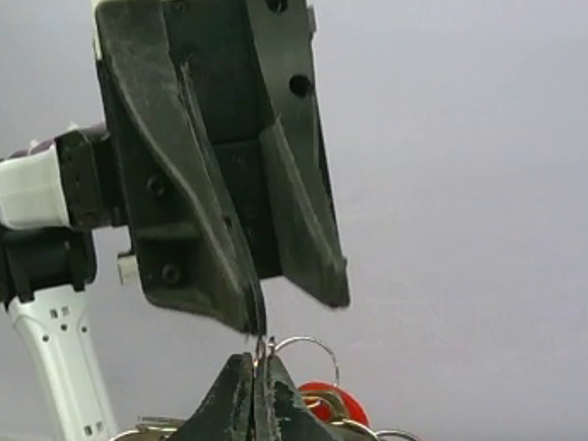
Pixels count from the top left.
- What distance is point [362, 349] from the camera at, in m? Just the number.
= 0.86
- Need depth of point [542, 424] from the camera. Answer in m. Just the number.
= 0.92
- Estimate the camera's range to point [513, 138]. Answer in m. Just the number.
= 0.80
- How far back from the lens is point [471, 300], in m? Just the number.
= 0.86
- Camera distance of point [338, 337], in m? Just the number.
= 0.85
- How far is it from point [377, 336] over to point [338, 337], in m? Just the number.
= 0.05
- distance from camera to point [79, 34], in m? Just the number.
= 0.72
- So how far away from us is point [377, 336] in this picture, in m? Just the number.
= 0.86
